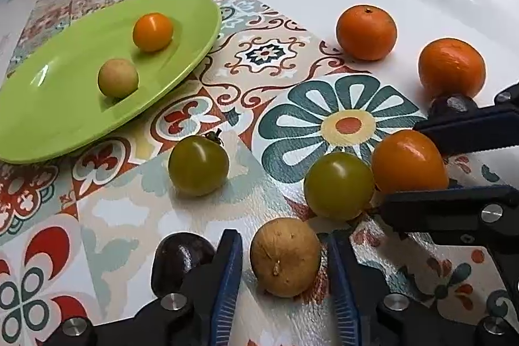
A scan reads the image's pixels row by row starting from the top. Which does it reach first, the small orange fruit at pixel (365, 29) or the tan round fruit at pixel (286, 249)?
The small orange fruit.

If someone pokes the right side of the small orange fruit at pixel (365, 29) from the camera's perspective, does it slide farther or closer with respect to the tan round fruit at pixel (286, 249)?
Closer.

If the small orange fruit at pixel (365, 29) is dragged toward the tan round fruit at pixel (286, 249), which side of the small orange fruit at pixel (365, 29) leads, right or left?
Left.

